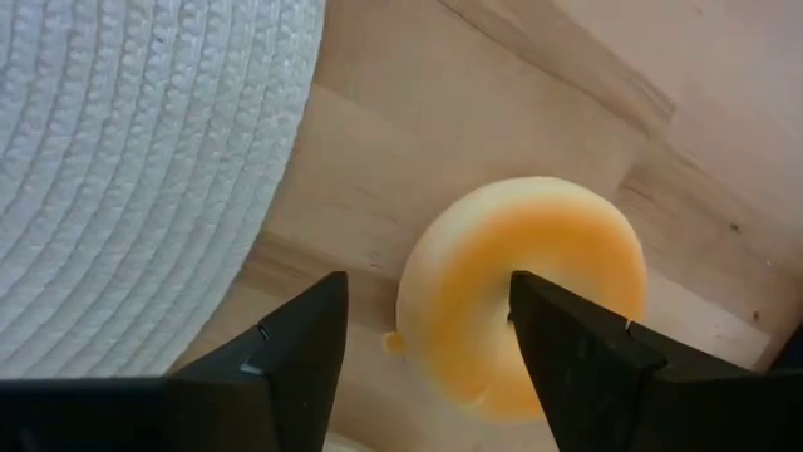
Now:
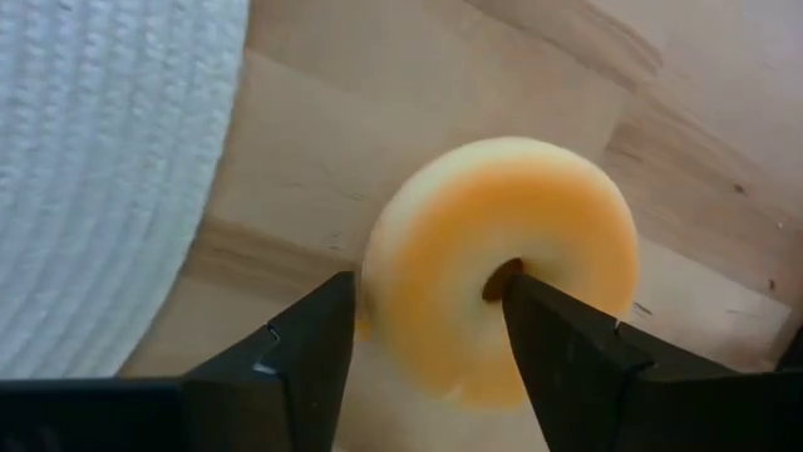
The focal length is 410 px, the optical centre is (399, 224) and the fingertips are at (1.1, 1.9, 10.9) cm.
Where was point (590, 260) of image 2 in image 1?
[604, 289]
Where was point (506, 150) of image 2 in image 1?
[537, 189]
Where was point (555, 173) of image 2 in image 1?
[578, 212]
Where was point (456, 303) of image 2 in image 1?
[481, 320]
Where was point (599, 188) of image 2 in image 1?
[615, 226]
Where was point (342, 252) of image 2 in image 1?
[381, 270]
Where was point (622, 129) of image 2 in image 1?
[636, 170]
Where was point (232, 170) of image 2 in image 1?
[290, 192]
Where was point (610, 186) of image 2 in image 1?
[623, 222]
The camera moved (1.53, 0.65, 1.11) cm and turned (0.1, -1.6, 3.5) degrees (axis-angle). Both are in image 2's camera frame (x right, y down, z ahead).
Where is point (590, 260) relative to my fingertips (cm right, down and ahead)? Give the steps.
Same point in image 1: (604, 289)
Lens distortion: small
Without the rotation = (604, 289) rotated by (-0.1, 1.6, -3.5) degrees = (622, 278)
Disparity in x = 622 - 590 = 32 px
Pixels from centre = 622 - 399 = 223 px
Depth = (focal length · move right - pixels from centre · move ahead) / disparity = (410 · 1.53 - 223 · 1.11) / 32 = (627.3 - 247.53) / 32 = 379.77 / 32 = 11.9 cm
Right of the camera = (x - centre x) · depth / focal length = (590 - 399) · 11.9 / 410 = 5.5 cm
Down from the camera = (y - centre y) · depth / focal length = (260 - 224) · 11.9 / 410 = 1.0 cm
From the fingertips = (right, down, depth) - fingertips = (5.5, 1.0, 11.9) - (1.1, 1.9, 10.9) = (4.4, -0.9, 1.0) cm
Between the fingers? maybe
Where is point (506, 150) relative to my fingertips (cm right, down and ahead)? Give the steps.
Same point in image 1: (537, 189)
Lens distortion: small
Without the rotation = (537, 189) rotated by (-0.1, 1.6, -3.5) degrees = (547, 181)
Disparity in x = 547 - 506 = 41 px
Pixels from centre = 547 - 399 = 148 px
Depth = (focal length · move right - pixels from centre · move ahead) / disparity = (410 · 1.53 - 148 · 1.11) / 41 = (627.3 - 164.28) / 41 = 463.02 / 41 = 11.3 cm
Right of the camera = (x - centre x) · depth / focal length = (506 - 399) · 11.3 / 410 = 2.9 cm
Down from the camera = (y - centre y) · depth / focal length = (150 - 224) · 11.3 / 410 = -2.0 cm
From the fingertips = (right, down, depth) - fingertips = (2.9, -2.0, 11.3) - (1.1, 1.9, 10.9) = (1.8, -3.9, 0.4) cm
Between the fingers? no
